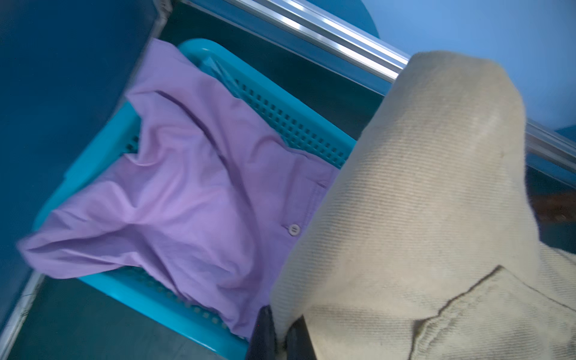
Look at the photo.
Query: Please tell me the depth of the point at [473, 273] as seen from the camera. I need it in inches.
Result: 5.0in
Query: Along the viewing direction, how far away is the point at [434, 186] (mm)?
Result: 92mm
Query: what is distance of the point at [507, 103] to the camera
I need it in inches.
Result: 3.8in
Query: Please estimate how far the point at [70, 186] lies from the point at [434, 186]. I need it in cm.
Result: 27.1cm
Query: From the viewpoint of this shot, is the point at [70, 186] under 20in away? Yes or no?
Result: yes
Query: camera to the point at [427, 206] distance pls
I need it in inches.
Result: 3.7in
